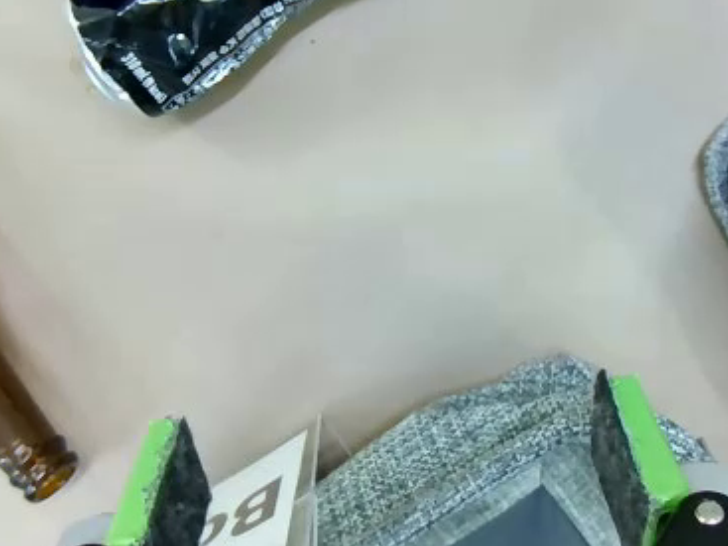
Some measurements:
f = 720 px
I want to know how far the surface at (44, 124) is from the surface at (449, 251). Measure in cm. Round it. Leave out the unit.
17
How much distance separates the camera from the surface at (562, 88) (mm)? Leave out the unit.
239
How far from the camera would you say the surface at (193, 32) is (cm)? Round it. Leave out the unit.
22
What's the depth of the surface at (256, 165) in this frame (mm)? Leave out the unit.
255
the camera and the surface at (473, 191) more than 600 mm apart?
No
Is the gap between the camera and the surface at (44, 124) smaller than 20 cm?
No
